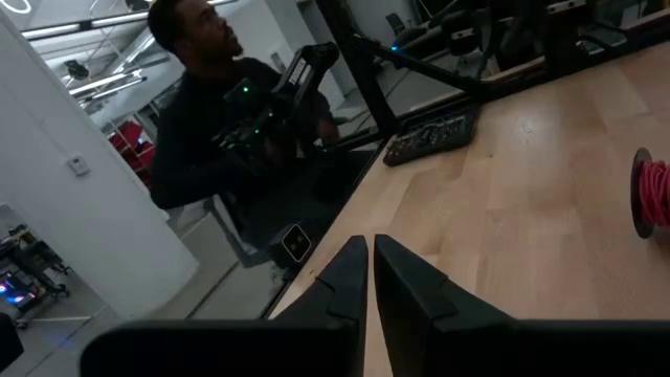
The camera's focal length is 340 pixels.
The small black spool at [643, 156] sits 26.9 cm from the gripper's fingertips.
